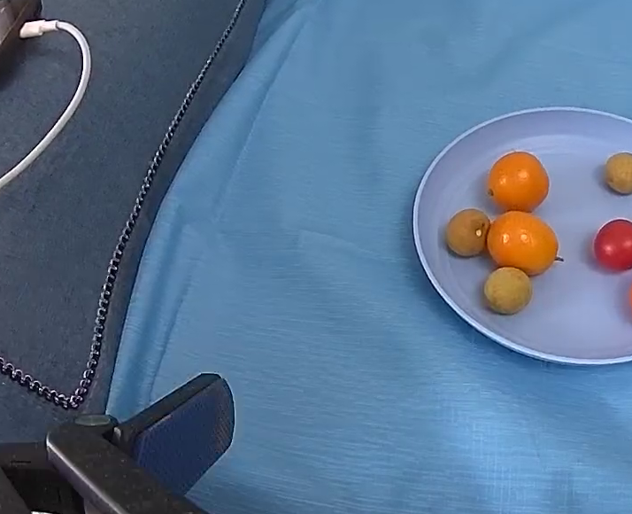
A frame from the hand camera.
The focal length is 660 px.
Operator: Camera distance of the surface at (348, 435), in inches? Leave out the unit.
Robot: 13
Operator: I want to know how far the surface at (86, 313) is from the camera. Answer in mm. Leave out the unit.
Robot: 349
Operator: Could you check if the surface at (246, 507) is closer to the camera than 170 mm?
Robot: no
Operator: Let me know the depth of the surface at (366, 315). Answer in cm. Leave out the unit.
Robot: 37
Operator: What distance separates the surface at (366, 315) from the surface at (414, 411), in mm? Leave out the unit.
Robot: 65
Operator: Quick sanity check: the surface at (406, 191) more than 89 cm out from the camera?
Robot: no
